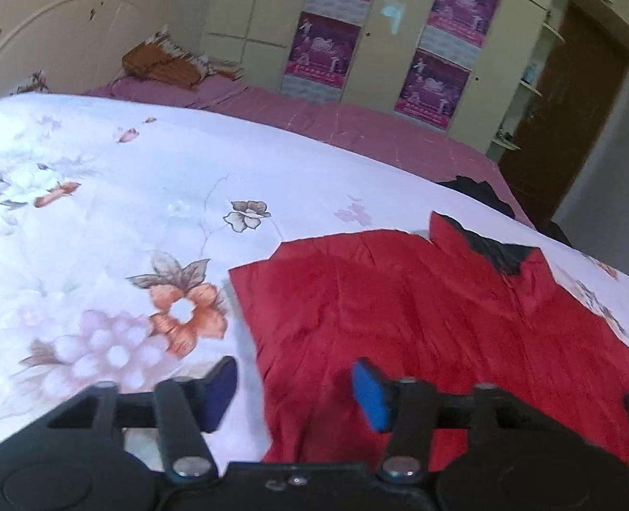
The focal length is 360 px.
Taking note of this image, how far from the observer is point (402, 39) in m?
1.85

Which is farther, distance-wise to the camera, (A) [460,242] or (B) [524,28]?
(B) [524,28]

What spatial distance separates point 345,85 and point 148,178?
205.8 centimetres

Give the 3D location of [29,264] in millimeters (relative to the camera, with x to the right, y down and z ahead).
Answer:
(-205, 3, 197)

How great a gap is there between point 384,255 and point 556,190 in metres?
3.25

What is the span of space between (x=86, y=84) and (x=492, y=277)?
1.41m

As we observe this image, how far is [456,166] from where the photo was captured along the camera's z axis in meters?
1.46

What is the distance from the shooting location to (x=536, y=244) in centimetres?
47.9

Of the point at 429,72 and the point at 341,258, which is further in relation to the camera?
the point at 429,72

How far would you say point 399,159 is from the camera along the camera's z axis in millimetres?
1297

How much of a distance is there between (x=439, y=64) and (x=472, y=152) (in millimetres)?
669

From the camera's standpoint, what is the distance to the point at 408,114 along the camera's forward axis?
214.2cm

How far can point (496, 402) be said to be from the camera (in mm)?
84

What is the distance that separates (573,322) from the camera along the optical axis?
1.024ft

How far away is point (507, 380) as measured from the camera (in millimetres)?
223

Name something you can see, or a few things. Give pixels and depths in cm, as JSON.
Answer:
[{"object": "white floral bedspread", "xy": [92, 224], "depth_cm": 24.7}, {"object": "red quilted jacket", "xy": [427, 310], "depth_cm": 24.2}, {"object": "pink sheet", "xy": [355, 124], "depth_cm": 148.1}, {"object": "brown door", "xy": [565, 114], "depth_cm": 223.9}]

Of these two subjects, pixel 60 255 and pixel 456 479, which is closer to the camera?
pixel 456 479

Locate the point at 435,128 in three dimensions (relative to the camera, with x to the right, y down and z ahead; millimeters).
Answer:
(807, -850, 2176)
